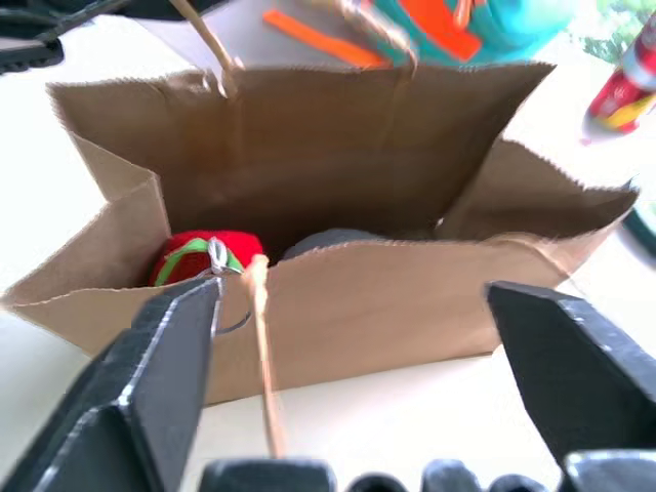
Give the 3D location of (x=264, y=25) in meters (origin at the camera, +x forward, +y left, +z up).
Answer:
(0.461, 0.066, 0.254)

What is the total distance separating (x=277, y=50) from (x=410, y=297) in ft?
1.190

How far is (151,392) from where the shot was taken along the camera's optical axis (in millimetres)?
62

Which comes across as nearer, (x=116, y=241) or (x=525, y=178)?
(x=116, y=241)

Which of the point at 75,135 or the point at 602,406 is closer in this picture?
the point at 602,406

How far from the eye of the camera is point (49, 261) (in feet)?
0.455

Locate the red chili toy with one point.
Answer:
(209,254)

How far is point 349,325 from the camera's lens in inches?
7.24

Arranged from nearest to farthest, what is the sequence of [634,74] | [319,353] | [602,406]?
1. [602,406]
2. [319,353]
3. [634,74]

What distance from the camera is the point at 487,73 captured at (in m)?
0.218

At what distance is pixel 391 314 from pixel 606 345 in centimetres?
11.7

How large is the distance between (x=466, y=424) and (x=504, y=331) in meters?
0.165

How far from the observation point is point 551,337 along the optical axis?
7.8 centimetres

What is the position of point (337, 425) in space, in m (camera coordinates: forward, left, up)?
(0.229, -0.009, -0.102)

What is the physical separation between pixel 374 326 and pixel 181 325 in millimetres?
127

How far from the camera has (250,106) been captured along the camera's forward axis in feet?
0.659

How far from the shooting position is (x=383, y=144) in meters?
0.242

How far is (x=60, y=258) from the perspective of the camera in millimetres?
143
